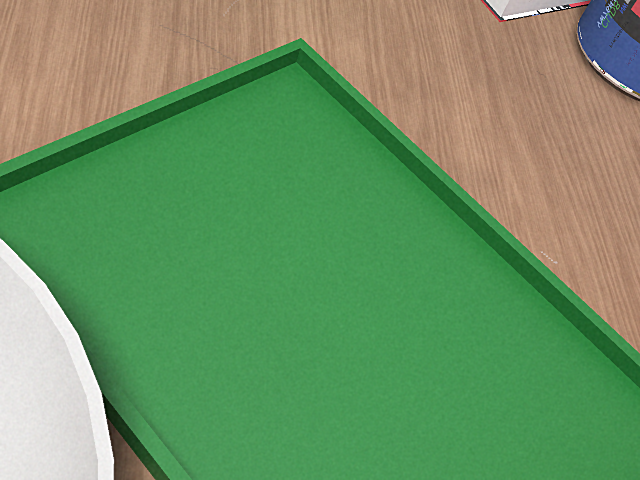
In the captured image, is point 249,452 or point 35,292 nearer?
point 35,292

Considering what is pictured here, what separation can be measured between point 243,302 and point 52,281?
0.179 feet

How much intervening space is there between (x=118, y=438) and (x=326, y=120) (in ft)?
0.453

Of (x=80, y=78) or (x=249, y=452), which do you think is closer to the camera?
(x=249, y=452)

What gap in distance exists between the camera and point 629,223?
1.017ft

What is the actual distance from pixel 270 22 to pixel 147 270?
132 millimetres

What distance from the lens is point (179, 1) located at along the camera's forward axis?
32.2 cm

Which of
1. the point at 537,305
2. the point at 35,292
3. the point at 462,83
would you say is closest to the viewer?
the point at 35,292

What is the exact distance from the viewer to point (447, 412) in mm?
239

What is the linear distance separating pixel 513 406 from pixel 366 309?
0.052 meters

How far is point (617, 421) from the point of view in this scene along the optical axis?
0.826ft

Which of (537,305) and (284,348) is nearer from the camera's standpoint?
(284,348)

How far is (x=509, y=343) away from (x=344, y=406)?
0.200ft

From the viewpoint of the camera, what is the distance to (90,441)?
0.167 meters

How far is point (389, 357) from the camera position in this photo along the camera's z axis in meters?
0.245

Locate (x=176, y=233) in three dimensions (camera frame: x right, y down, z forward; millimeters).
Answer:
(-44, -2, 253)

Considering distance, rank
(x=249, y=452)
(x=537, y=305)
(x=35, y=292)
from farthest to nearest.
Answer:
(x=537, y=305) → (x=249, y=452) → (x=35, y=292)

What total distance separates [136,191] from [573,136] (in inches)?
6.99

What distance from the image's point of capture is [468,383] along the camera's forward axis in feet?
0.810

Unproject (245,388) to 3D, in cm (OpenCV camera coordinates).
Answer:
(-2.1, 4.1, 22.8)

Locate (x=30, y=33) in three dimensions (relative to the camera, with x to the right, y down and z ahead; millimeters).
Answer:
(-102, -73, 292)

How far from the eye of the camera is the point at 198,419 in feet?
0.720

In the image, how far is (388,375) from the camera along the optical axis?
0.242 meters
